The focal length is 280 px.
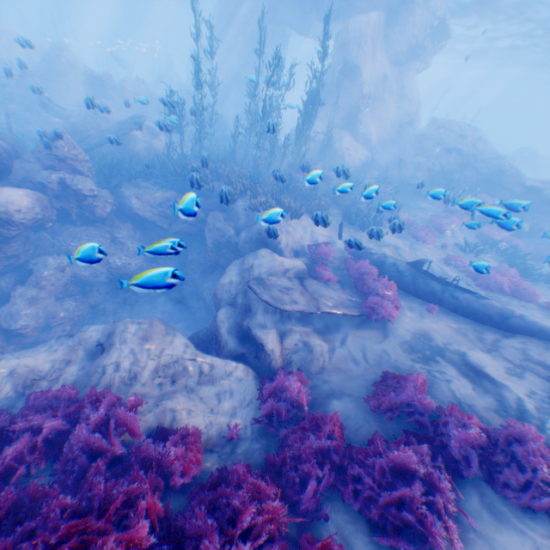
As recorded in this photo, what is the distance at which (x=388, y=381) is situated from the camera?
6293mm

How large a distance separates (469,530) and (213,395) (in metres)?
4.90

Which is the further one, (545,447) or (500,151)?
(500,151)

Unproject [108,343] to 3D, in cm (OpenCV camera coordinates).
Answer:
(-436, 179, 721)

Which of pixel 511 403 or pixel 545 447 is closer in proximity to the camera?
pixel 545 447

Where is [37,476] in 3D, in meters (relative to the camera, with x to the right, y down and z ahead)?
(-3.68, 3.12, 4.25)

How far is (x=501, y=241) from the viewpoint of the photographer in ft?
49.9

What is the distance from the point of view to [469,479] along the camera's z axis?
4.46 meters

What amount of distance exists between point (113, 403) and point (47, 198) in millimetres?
9362

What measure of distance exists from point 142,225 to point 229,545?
1322 cm

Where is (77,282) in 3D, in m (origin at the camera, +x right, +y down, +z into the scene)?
(-8.84, 0.33, 12.33)

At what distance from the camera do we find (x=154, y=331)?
7590 mm

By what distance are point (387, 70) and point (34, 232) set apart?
82.2 ft

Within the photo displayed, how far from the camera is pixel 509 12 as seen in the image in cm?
2022

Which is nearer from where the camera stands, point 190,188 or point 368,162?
point 190,188

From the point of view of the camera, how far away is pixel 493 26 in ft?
77.4

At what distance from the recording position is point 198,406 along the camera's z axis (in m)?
6.02

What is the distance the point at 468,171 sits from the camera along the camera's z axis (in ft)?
61.7

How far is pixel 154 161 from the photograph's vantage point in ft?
54.0

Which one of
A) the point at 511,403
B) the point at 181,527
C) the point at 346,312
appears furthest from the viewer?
the point at 346,312

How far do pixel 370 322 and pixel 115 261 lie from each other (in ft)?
37.2

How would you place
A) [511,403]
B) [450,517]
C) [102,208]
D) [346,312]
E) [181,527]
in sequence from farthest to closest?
1. [102,208]
2. [346,312]
3. [511,403]
4. [450,517]
5. [181,527]

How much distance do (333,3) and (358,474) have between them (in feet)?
98.4
